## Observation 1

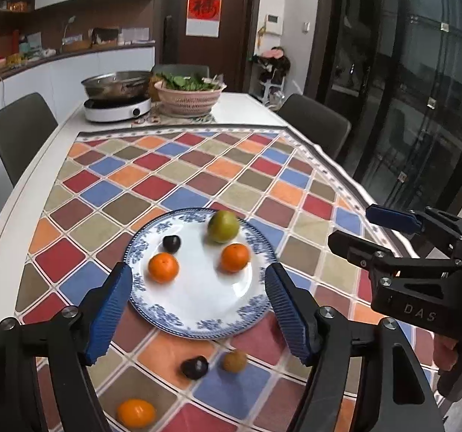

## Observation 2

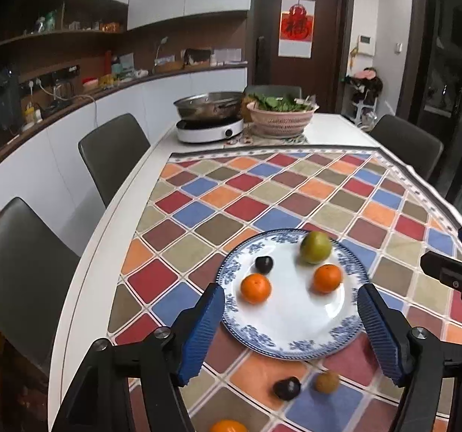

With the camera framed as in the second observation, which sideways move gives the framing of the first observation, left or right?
right
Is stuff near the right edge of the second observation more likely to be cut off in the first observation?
no
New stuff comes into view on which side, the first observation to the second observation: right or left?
left
